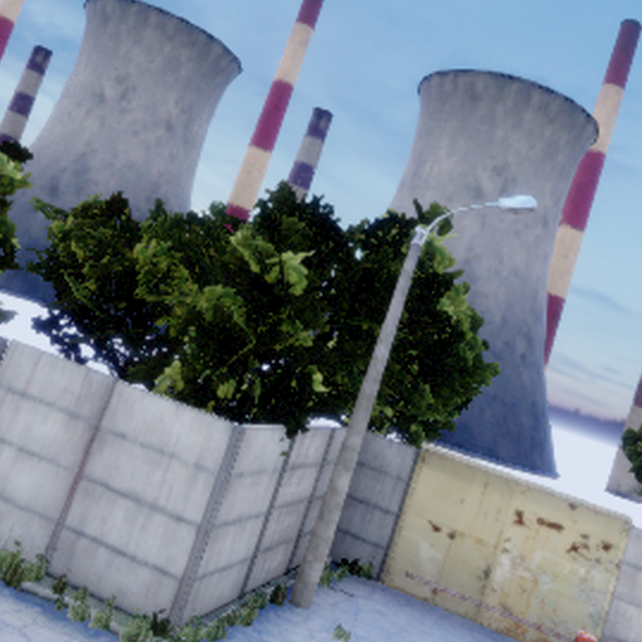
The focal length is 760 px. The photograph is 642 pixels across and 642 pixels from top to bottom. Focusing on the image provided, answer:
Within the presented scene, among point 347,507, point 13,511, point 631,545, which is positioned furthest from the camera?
point 347,507

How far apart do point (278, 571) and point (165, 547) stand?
5333 millimetres

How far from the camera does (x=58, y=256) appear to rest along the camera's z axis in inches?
793

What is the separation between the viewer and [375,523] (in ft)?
71.1

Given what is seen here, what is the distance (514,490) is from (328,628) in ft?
22.1

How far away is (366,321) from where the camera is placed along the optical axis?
18.9 m

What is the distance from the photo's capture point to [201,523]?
45.9 feet

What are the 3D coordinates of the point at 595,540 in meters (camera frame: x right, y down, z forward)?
(7.21, 5.68, 19.93)

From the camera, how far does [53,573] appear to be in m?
14.8

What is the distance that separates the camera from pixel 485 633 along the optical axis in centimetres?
1992

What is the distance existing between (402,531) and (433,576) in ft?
4.66

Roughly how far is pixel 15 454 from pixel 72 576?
8.68 ft

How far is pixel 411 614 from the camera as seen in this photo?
64.1ft

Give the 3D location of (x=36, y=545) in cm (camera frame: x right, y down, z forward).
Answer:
(-525, 415, 1499)

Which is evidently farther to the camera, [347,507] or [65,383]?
[347,507]

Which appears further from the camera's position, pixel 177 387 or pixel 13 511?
pixel 177 387

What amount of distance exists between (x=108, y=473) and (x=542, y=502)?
38.0ft

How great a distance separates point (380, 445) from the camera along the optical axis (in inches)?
863

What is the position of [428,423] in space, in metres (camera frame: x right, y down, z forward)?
(4.37, 4.03, 30.56)

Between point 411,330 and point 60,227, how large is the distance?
9.58 meters

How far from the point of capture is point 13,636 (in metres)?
12.2

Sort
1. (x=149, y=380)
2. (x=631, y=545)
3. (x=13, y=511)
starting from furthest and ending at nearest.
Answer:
(x=631, y=545) > (x=149, y=380) > (x=13, y=511)

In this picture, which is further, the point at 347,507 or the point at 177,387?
the point at 347,507
